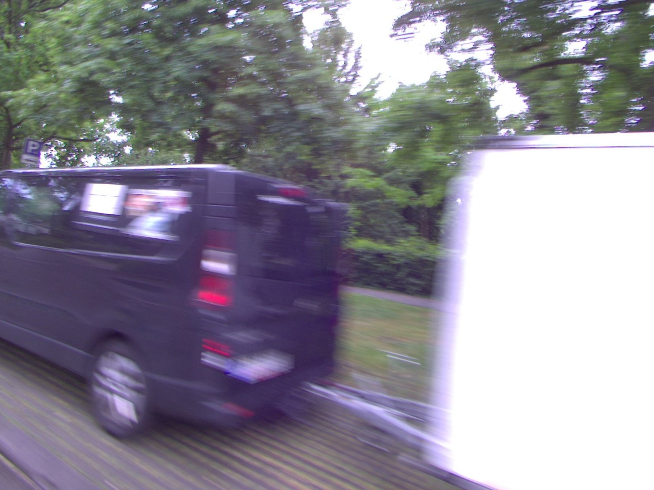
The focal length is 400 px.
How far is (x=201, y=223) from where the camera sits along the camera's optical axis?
97.6 inches

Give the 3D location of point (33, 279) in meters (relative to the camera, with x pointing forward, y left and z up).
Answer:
(3.49, 2.55, -0.29)

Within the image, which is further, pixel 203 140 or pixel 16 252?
pixel 203 140

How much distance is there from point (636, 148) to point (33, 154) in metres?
13.2

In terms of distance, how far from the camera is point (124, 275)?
2767mm

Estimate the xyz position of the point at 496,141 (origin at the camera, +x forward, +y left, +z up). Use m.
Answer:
(1.86, -0.77, 0.46)

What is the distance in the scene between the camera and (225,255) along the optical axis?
8.48 feet

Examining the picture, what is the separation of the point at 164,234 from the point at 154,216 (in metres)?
0.17

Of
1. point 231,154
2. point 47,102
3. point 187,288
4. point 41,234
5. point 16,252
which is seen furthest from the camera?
point 231,154

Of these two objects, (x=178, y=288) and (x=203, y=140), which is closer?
(x=178, y=288)

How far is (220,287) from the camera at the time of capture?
256cm

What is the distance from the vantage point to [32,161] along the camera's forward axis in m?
10.9

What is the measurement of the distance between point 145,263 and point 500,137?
2270 millimetres

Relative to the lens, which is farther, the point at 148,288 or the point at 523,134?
the point at 148,288

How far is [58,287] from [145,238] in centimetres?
122

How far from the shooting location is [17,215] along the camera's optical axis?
3910mm

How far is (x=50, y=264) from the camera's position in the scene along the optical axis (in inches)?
134

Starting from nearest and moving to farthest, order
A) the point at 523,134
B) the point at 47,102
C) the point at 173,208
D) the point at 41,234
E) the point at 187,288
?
the point at 523,134, the point at 187,288, the point at 173,208, the point at 41,234, the point at 47,102

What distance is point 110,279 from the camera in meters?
2.93

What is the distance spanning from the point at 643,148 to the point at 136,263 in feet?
9.31

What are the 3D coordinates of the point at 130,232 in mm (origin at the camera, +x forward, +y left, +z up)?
(2886, 1406, 87)

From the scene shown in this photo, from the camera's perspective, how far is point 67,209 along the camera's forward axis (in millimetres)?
3308

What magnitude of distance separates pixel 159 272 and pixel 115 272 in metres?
0.51
